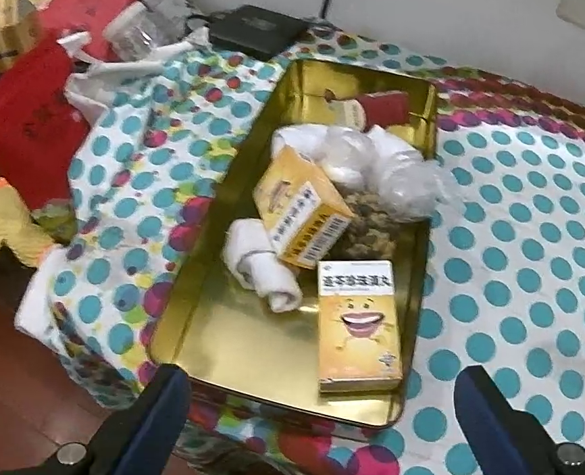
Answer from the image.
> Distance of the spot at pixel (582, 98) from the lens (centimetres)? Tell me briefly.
The camera is separated from the spot at pixel (582, 98) by 46.4 centimetres.
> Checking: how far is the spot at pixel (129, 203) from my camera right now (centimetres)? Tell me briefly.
Along the camera's viewing axis, the spot at pixel (129, 203) is 37.2 centimetres out.
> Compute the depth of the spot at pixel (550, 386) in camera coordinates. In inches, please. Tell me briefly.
The range from the camera to the spot at pixel (550, 386) is 10.1 inches.
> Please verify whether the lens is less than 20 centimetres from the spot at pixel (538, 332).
No.
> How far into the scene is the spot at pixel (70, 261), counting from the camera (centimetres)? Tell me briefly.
The depth of the spot at pixel (70, 261) is 33.6 centimetres.
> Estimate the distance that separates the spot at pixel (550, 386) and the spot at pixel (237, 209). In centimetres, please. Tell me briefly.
The spot at pixel (550, 386) and the spot at pixel (237, 209) are 29.2 centimetres apart.
